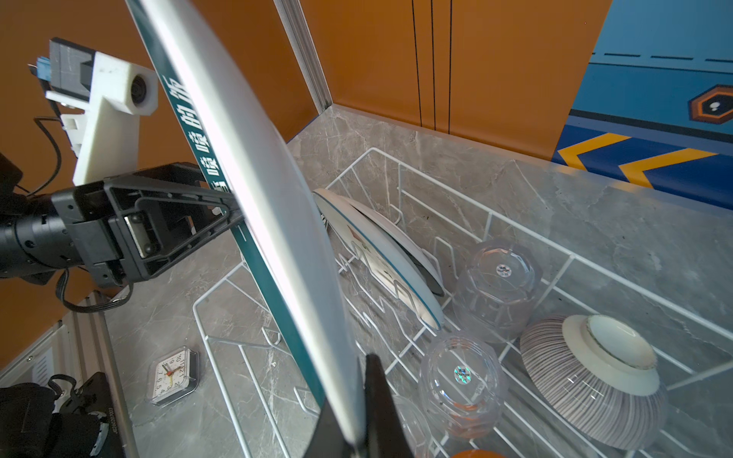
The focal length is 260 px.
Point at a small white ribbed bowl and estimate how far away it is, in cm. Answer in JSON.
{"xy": [594, 377], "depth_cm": 21.2}
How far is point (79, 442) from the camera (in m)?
0.347
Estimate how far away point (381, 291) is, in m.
0.393
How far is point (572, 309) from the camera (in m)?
0.314
